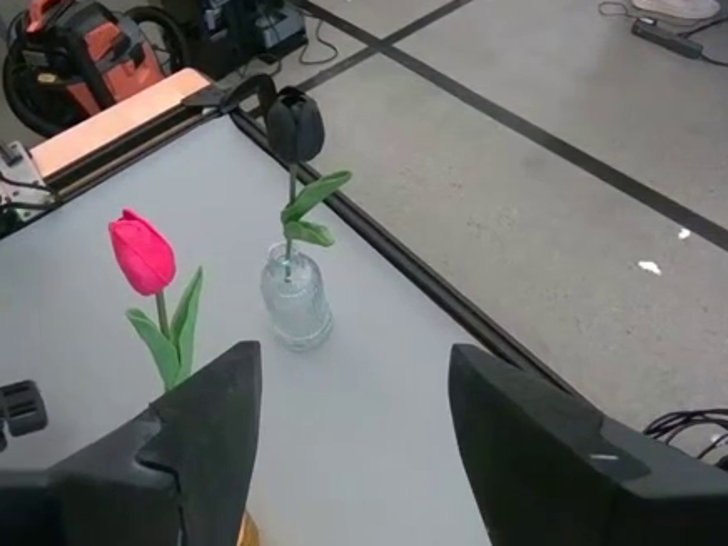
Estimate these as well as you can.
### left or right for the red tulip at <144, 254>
Left.

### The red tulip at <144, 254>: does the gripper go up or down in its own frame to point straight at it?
Down.

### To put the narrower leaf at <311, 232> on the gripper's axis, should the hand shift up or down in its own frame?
Down.

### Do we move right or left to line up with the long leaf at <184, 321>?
Left.

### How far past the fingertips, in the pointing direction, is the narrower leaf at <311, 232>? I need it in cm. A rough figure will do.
29 centimeters.

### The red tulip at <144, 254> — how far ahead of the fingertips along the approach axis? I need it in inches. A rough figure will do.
7 inches.

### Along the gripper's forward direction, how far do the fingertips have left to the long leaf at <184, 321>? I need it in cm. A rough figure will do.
19 centimeters.

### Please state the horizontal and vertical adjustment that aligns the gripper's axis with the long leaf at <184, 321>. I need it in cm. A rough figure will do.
8 centimeters left and 8 centimeters down.

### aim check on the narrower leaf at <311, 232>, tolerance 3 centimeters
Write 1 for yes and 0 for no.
0

